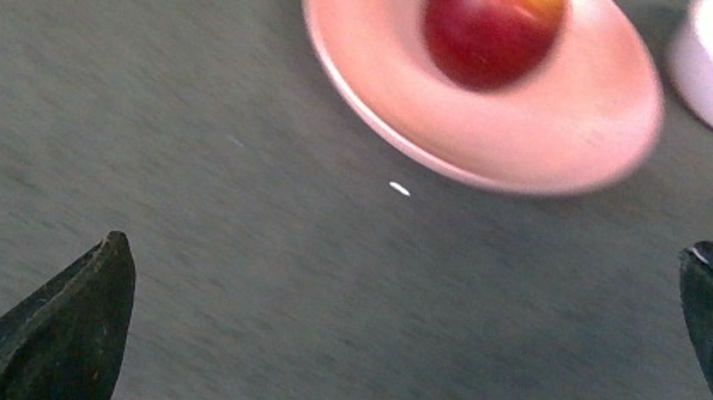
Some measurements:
Is the apple lost if only the left half of the frame is kept?
yes
Would you need to subtract from the apple's x-coordinate to reach the centre's x?
yes
Say the plate at (573, 127) is blown rightward. Does it drift toward the edge or the middle of the image?
the edge
